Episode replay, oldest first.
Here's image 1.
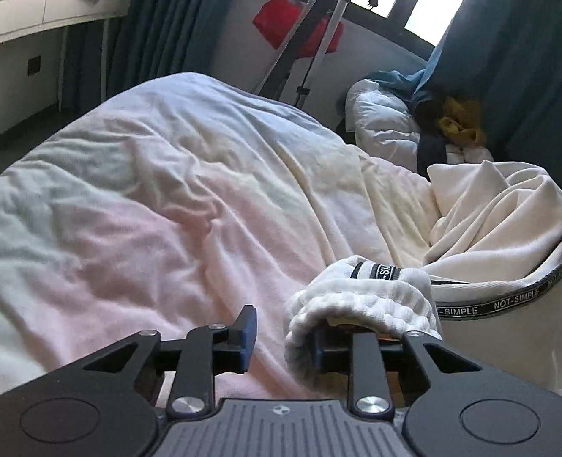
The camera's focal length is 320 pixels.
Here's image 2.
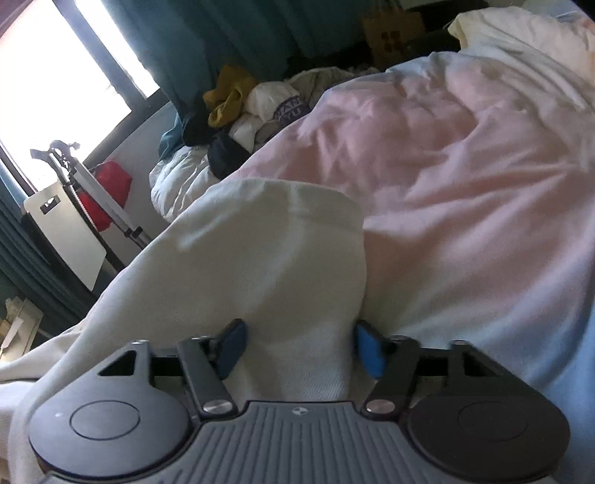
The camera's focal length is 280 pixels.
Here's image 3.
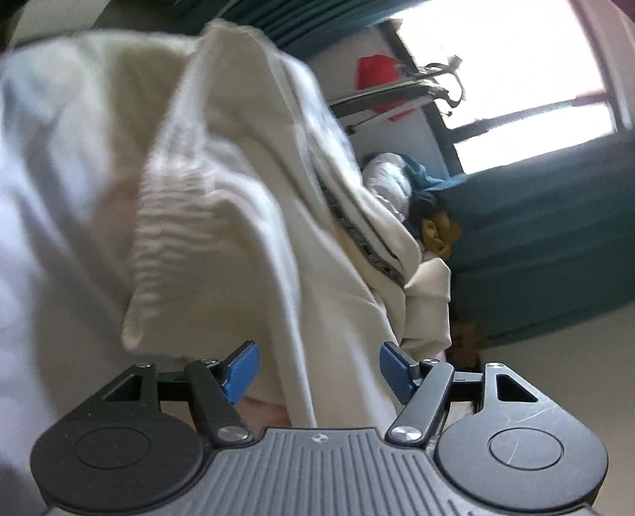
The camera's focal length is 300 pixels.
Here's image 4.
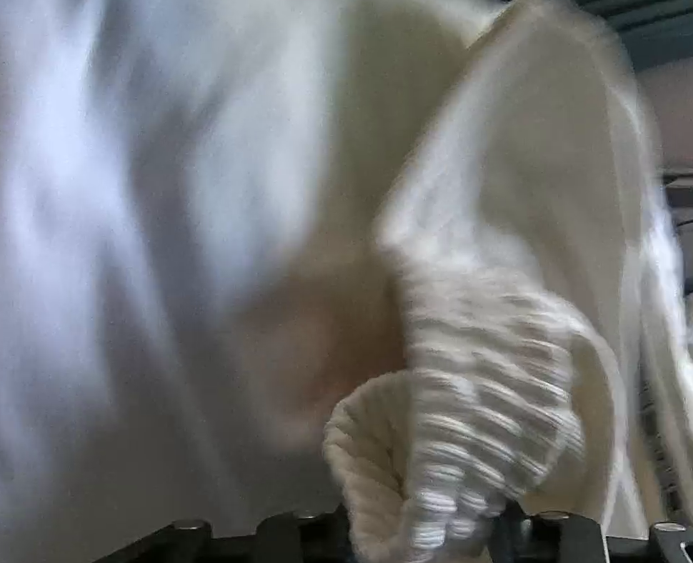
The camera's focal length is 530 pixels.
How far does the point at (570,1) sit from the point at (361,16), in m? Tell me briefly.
1.478 m

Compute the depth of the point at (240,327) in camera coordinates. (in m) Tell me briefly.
0.164 m, roughly.

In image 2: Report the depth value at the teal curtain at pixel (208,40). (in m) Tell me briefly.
The camera is 0.928 m from the teal curtain at pixel (208,40).

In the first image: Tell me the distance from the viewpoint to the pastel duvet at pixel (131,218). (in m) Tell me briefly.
Its depth is about 0.232 m.

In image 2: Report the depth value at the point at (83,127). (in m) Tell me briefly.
Its depth is about 1.075 m.

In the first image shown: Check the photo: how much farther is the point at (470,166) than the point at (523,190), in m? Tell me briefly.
Close to 0.098 m.

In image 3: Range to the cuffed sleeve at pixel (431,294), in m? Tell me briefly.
Roughly 0.408 m.

